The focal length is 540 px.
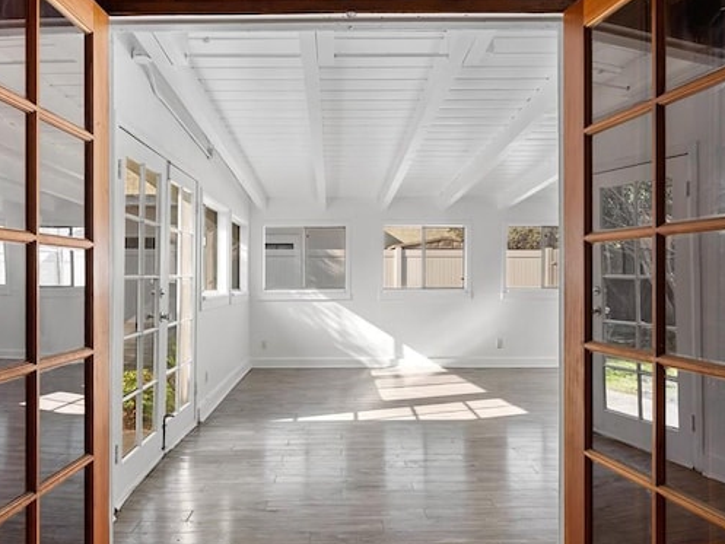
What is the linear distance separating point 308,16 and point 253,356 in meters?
5.95

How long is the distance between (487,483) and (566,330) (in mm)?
1598

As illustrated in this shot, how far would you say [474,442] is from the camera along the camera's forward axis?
3829 millimetres

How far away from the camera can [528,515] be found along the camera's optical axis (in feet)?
8.62

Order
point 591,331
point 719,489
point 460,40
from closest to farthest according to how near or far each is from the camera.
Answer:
1. point 719,489
2. point 591,331
3. point 460,40

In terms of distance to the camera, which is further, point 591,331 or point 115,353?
point 115,353

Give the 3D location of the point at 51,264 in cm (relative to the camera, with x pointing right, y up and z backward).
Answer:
(-86, 2, -144)

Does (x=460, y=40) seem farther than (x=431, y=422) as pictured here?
No

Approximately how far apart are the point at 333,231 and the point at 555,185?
2938mm

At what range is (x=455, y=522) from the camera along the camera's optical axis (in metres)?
2.52

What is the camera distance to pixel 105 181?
169cm

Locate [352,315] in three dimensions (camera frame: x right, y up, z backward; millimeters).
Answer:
(-148, -609, -7439)

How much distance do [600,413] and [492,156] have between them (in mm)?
3406

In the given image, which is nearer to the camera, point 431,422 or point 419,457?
point 419,457

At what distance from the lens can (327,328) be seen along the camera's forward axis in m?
7.39

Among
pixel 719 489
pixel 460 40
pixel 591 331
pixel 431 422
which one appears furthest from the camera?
pixel 431 422

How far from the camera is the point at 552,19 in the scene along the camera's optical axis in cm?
188

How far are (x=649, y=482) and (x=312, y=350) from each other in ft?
20.1

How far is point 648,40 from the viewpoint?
1486 mm

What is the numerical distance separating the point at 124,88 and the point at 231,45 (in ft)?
1.90

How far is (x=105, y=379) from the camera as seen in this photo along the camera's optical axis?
168cm

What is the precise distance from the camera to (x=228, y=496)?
9.20 ft

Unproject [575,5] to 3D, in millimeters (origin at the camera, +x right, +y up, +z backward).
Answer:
(674, 848, -1761)
